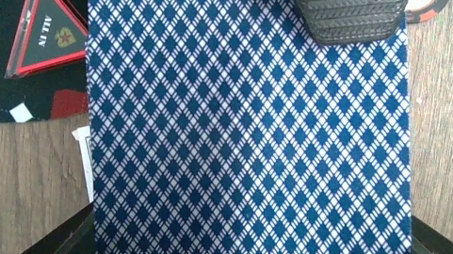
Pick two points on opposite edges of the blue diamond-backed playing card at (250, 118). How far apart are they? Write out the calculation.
Physical span ≈ 6.2 cm
Edge pixels: (91, 122), (408, 115)
Span in the image = sqrt((408 - 91)^2 + (122 - 115)^2) = 317 px
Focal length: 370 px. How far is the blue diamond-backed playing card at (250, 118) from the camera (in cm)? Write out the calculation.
Distance = focal length * physical span / span in the image = 370 * 6.2 / 317 = 7.2 cm
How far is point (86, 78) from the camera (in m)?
0.23
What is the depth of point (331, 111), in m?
0.07
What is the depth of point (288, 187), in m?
0.07
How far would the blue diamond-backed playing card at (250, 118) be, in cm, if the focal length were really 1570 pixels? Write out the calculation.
Distance = focal length * physical span / span in the image = 1570 * 6.2 / 317 = 30.7 cm
